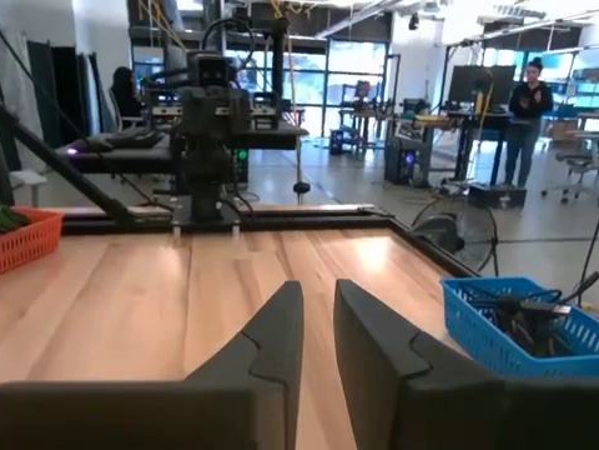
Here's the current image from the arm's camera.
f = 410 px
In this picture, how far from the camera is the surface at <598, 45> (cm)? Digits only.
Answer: 507.6
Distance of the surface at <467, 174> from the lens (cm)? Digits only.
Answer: 502.4
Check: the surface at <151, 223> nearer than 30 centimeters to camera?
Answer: Nope
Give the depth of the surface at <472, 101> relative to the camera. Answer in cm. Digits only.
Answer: 479.3
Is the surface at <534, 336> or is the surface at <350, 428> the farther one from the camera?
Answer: surface at <534, 336>
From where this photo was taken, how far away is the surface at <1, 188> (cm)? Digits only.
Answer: 64.8
